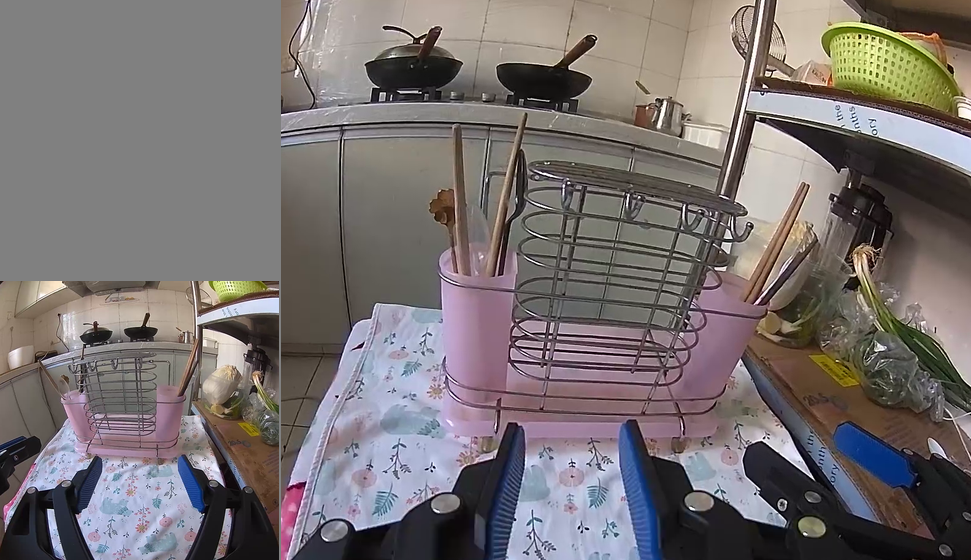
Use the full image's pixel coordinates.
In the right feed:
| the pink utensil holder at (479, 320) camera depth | 0.255 metres |
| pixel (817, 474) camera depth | 0.393 metres |
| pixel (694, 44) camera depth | 1.398 metres |
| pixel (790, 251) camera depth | 0.564 metres |
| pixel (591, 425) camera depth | 0.314 metres |
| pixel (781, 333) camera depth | 0.574 metres |
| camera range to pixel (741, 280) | 0.352 metres |
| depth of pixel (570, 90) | 1.090 metres |
